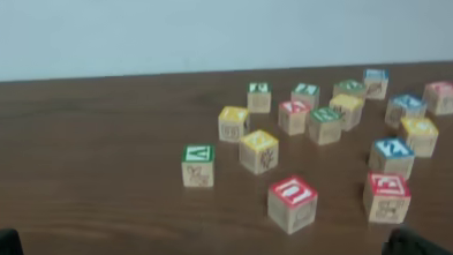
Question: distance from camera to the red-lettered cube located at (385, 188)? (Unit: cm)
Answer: 31.0 centimeters.

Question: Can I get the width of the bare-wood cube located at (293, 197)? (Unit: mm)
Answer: 45 millimeters.

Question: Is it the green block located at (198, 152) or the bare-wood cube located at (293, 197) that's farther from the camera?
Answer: The green block.

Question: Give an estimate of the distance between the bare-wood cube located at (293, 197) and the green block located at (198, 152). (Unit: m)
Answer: 0.105 meters.

